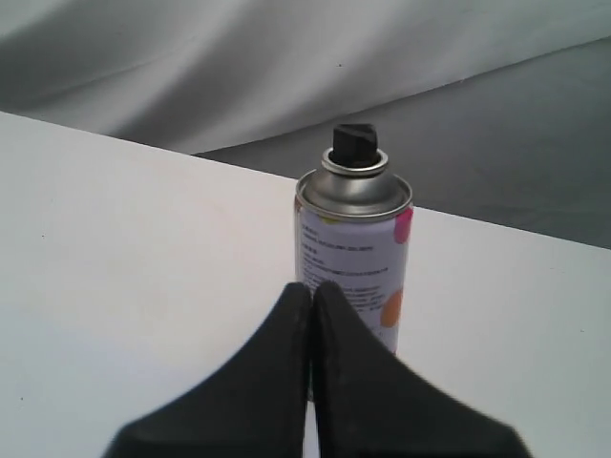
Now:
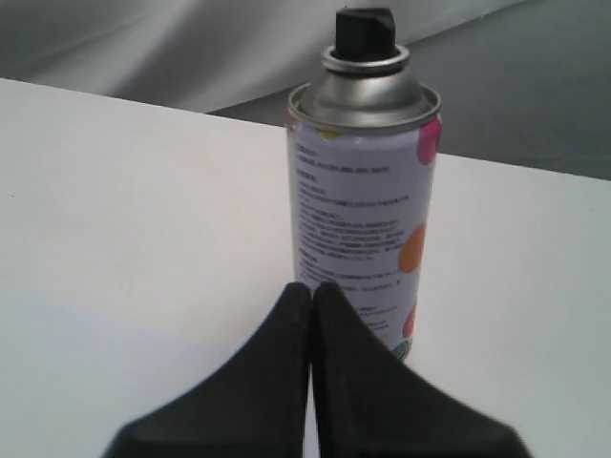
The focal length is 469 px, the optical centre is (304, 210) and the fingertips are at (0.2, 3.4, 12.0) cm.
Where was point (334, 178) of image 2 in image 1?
[331, 253]
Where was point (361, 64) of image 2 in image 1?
[352, 169]
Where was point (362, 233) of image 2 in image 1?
[351, 296]
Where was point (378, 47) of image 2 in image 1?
[364, 156]
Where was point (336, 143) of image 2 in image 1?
[332, 227]
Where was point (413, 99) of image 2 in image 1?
[391, 195]
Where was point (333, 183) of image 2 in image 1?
[330, 257]
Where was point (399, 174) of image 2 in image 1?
[380, 251]
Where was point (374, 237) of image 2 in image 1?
[361, 299]
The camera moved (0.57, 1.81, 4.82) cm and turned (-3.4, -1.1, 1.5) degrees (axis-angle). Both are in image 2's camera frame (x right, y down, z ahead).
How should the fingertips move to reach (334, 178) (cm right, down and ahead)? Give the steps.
In image 1: (331, 253)
Lens distortion: small
Corrected for the turn = (331, 253) rotated by (3.4, 1.1, -1.5) degrees = (341, 224)
Shift in y = 224 − 178 = 46 px
Pixels from centre = 224 − 210 = 14 px
Depth = (focal length × move down − pixels from centre × move ahead) ÷ shift = (469 × 1.81 − 14 × 4.82) ÷ 46 = (848.89 − 67.48) ÷ 46 = 781.41 ÷ 46 = 17.0 cm
Right of the camera = (x − centre x) × depth ÷ focal length = (334 − 304) × 17.0 ÷ 469 = 1.1 cm
Down from the camera = (y − centre y) × depth ÷ focal length = (178 − 210) × 17.0 ÷ 469 = -1.2 cm
From the fingertips = (right, down, depth) − fingertips = (1.1, -1.2, 17.0) − (0.2, 3.4, 12.0) = (0.9, -4.6, 5.0) cm
Between the fingers? no
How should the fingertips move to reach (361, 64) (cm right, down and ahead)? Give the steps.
In image 1: (352, 169)
Lens distortion: small
Corrected for the turn = (352, 169) rotated by (3.4, 1.1, -1.5) degrees = (360, 139)
Shift in y = 139 − 64 = 75 px
Pixels from centre = 139 − 210 = -71 px
Depth = (focal length × move down − pixels from centre × move ahead) ÷ shift = (469 × 1.81 − (-71) × 4.82) ÷ 75 = (848.89 − (-342.22)) ÷ 75 = 1191.11 ÷ 75 = 15.9 cm
Right of the camera = (x − centre x) × depth ÷ focal length = (361 − 304) × 15.9 ÷ 469 = 1.9 cm
Down from the camera = (y − centre y) × depth ÷ focal length = (64 − 210) × 15.9 ÷ 469 = -4.9 cm
From the fingertips = (right, down, depth) − fingertips = (1.9, -4.9, 15.9) − (0.2, 3.4, 12.0) = (1.7, -8.3, 3.9) cm
Between the fingers? no
